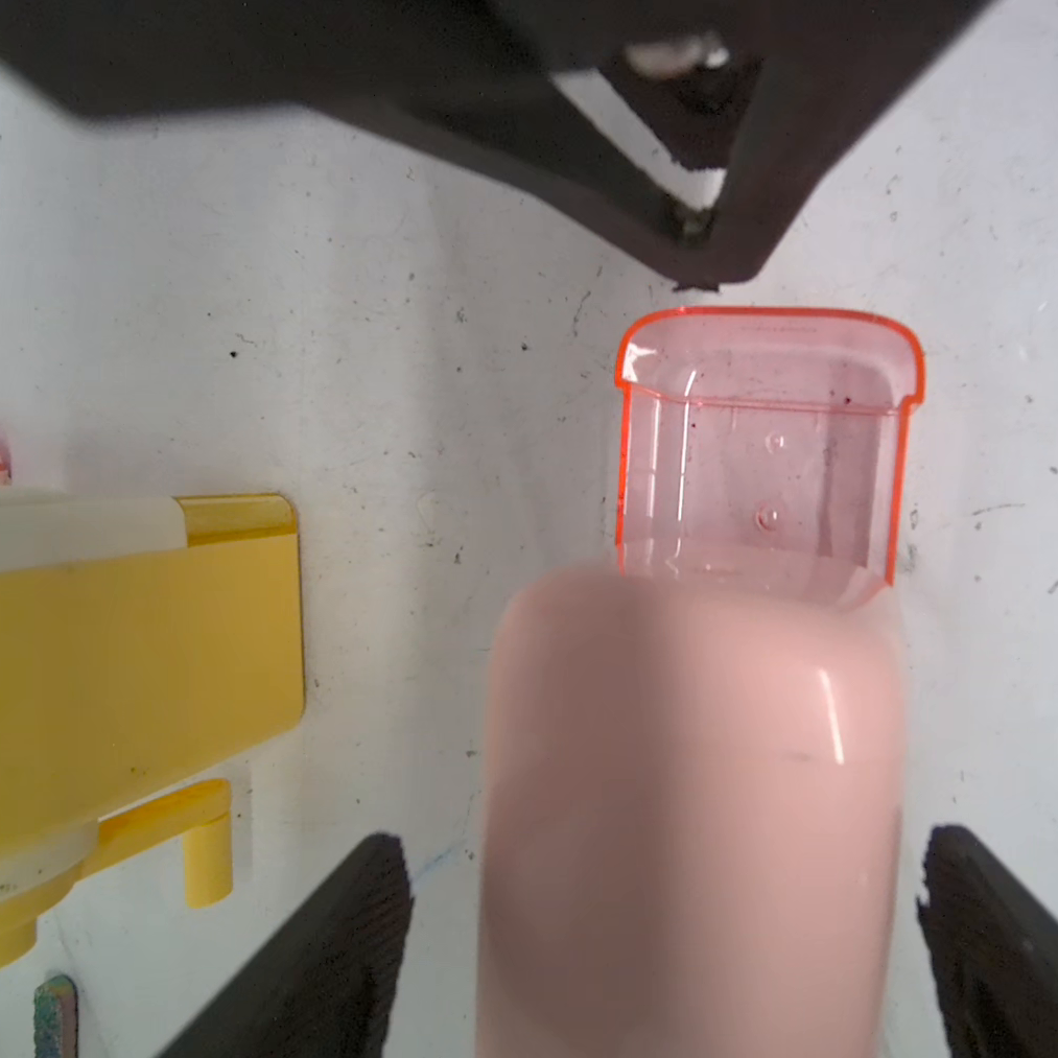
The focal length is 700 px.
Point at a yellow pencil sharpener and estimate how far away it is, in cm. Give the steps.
Position in the image: (42, 651)
Edges: (38, 491), (61, 899)
Apparent size = √((61 − 38)² + (899 − 491)²) = 409 px
Physical size ≈ 7.7 cm
Distance from the camera = focal length × physical size / apparent size = 700 × 7.7 / 409 = 13.2 cm
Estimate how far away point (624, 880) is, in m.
0.08
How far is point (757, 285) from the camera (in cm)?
15.3
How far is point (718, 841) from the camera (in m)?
0.07
